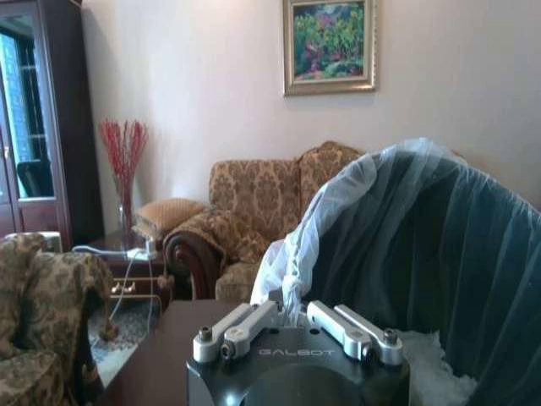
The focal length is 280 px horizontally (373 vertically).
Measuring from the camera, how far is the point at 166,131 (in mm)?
2545

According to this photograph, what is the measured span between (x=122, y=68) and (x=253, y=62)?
1.201m

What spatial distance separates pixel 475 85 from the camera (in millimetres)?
2337

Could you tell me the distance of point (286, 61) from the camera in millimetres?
2397

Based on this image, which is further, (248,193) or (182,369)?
(248,193)

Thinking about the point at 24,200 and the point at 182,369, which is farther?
the point at 24,200

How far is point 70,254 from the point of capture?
1285mm

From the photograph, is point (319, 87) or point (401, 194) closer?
point (401, 194)

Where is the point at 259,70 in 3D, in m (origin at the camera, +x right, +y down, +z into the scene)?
(-0.122, -0.894, 2.439)

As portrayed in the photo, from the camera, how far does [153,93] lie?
8.257ft

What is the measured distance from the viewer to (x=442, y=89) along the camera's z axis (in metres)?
2.357

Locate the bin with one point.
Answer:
(422, 245)

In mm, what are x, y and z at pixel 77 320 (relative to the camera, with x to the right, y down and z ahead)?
(-847, 374, 1178)

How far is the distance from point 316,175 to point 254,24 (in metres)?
1.148

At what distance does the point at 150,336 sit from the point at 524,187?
2.995 meters

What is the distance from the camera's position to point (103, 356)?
1.860 metres

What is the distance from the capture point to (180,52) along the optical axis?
2.461 meters

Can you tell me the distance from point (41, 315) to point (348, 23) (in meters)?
2.506
